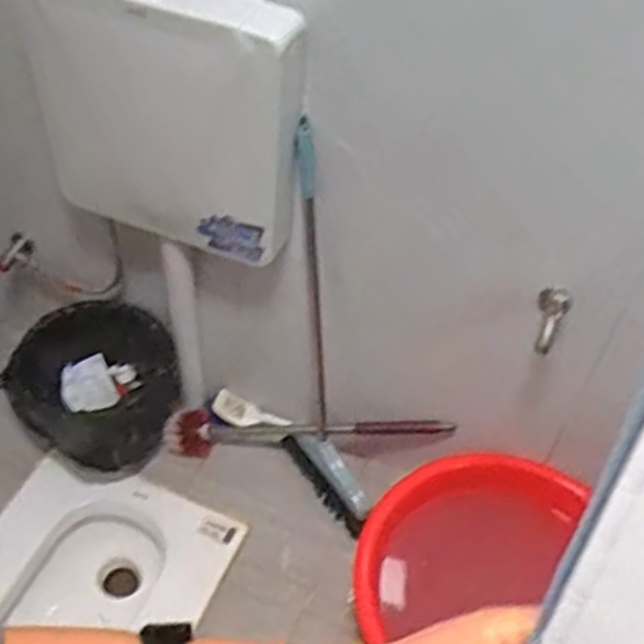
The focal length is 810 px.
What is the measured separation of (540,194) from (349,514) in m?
0.646

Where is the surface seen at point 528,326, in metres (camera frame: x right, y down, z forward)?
(0.327, 0.007, 1.295)

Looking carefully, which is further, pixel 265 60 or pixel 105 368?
pixel 105 368

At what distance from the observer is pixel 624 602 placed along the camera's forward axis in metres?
0.287

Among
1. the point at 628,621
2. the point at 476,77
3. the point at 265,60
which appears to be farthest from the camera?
the point at 476,77

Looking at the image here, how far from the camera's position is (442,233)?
48.42 inches

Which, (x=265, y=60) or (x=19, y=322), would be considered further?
(x=19, y=322)

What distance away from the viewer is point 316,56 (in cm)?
97.8

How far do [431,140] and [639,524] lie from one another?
91.2 centimetres

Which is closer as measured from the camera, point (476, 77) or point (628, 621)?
point (628, 621)

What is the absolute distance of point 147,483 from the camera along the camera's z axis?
1437mm

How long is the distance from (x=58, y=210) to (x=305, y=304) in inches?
17.43

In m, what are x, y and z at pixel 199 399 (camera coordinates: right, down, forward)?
(-0.233, 0.147, 1.538)

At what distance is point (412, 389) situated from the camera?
1358mm

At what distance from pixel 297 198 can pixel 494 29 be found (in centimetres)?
34.3

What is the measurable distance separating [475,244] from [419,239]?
86mm

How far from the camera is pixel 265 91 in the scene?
981 millimetres

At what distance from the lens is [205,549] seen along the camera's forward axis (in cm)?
141.0

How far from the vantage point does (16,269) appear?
4.719 ft

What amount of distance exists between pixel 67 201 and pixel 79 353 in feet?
0.933

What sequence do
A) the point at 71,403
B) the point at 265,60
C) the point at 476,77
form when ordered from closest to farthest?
the point at 265,60 → the point at 476,77 → the point at 71,403

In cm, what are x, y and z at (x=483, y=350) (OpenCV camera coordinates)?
(26.1, 4.6, 131.5)

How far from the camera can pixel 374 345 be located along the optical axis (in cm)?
132.8
